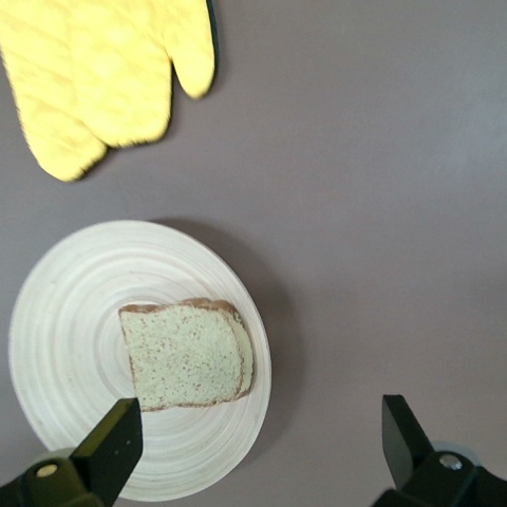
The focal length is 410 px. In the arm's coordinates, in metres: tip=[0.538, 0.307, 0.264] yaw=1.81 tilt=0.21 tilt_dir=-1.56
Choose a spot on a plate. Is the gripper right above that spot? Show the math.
Plate: at (64, 337)
Where the gripper would land: (329, 294)
Error right in the image: about -0.299 m
Error up in the image: about -0.053 m
Image right, in the arm's axes = (cos(yaw), sin(yaw)) = (cos(1.81), sin(1.81)) = (-0.237, 0.972)
Image up, in the arm's axes = (-sin(yaw), cos(yaw)) = (-0.972, -0.237)
Move = error right * image right + error up * image up = -0.299 * (-0.237, 0.972) + (-0.053) * (-0.972, -0.237) = (0.122, -0.278) m
Target = tip + move = (0.538, 0.307) + (0.122, -0.278) = (0.660, 0.029) m
Distance to move = sqrt(0.122^2 + (-0.278)^2) = 0.304 m
Lined up (within 0.02 m)? 0.304 >= 0.02, so no
